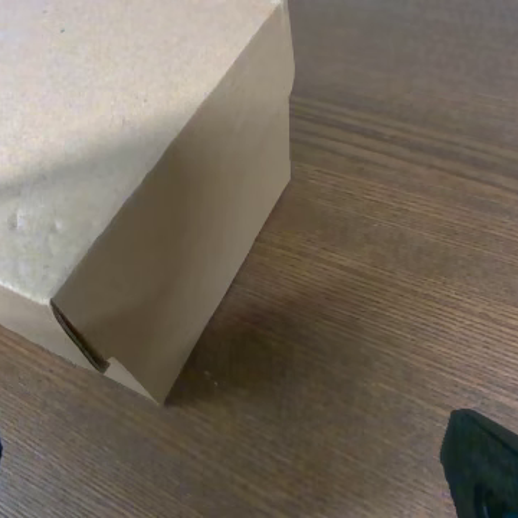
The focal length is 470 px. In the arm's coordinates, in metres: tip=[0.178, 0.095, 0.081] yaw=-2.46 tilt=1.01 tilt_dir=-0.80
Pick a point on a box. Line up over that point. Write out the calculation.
Box: pixel (32, 144)
Spot straight below the gripper: (255, 487)
Gap right in the image ≈ -0.056 m
Gap up in the image ≈ 0.079 m
Image right, in the arm's axes = (cos(yaw), sin(yaw)) = (cos(-2.46), sin(-2.46)) = (-0.777, -0.630)
Image up, in the arm's axes = (-sin(yaw), cos(yaw)) = (0.630, -0.777)
Move = gap right · image right + gap up · image up = -0.056 · (-0.777, -0.630) + 0.079 · (0.630, -0.777) = (0.093, -0.026) m
Target = tip + move = (0.178, 0.095) + (0.093, -0.026) = (0.271, 0.069) m
Distance to move = √(0.093² + (-0.026)²) = 0.097 m
Lined up already (within 0.02 m)? 0.097 ≥ 0.02, so no
